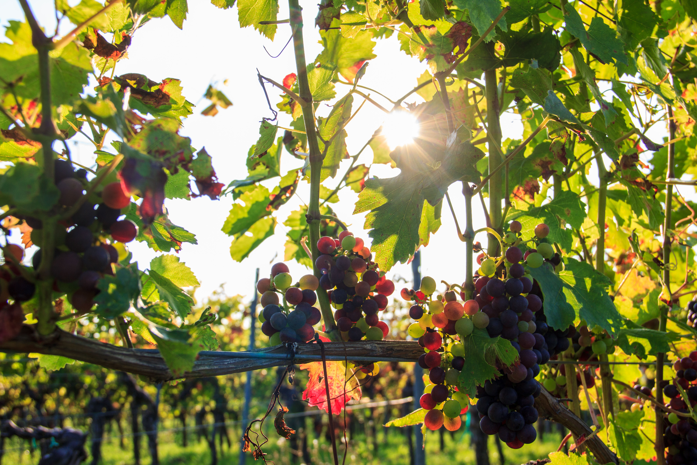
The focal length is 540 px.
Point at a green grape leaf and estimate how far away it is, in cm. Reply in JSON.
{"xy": [577, 296], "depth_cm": 54.4}
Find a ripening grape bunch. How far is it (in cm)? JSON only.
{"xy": [341, 289], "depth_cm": 47.7}
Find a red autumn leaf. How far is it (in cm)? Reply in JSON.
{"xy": [334, 385], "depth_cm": 49.8}
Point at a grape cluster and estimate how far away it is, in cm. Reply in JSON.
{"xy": [354, 286], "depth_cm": 48.1}
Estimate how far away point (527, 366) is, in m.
0.479
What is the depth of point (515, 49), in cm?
54.9
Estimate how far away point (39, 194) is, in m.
0.278
